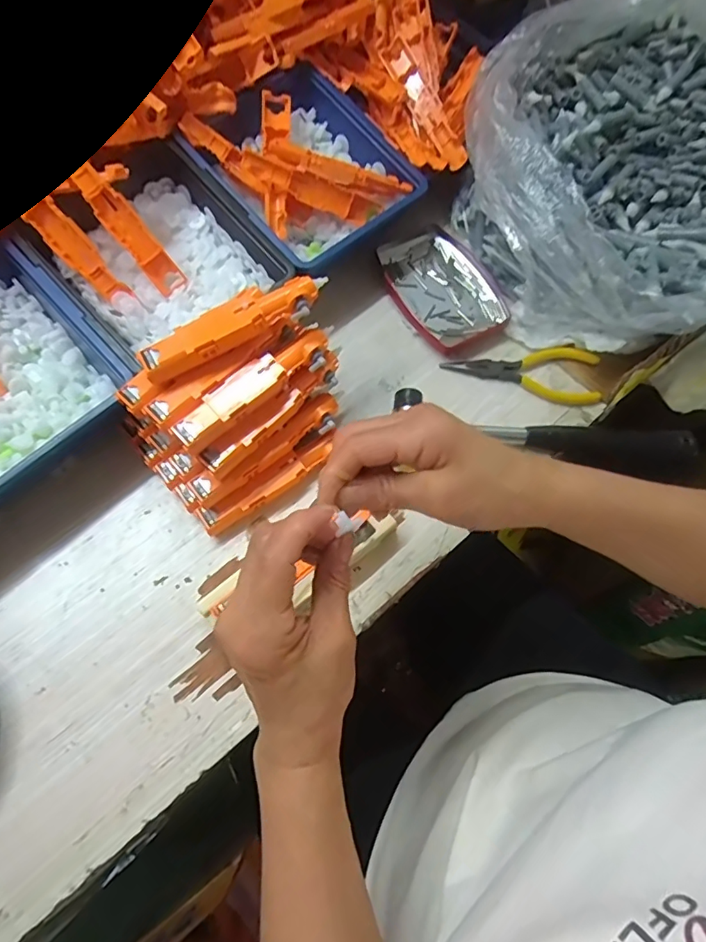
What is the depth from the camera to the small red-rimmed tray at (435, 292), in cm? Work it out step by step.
Edge pixels: (407, 240), (477, 341)
Real span across the view ~ 10.8 cm
Span in pixels = sqrt((477 - 407)**2 + (341 - 240)**2) = 123 px
Focal length ~ 510 px
Distance from the camera = focal length * real span / span in pixels = 510 * 10.8 / 123 = 44.8 cm
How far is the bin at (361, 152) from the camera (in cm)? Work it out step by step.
Edge pixels: (245, 89), (378, 234)
Real span across the view ~ 16.8 cm
Span in pixels = sqrt((378 - 245)**2 + (234 - 89)**2) = 197 px
Distance from the camera = focal length * real span / span in pixels = 510 * 16.8 / 197 = 43.5 cm
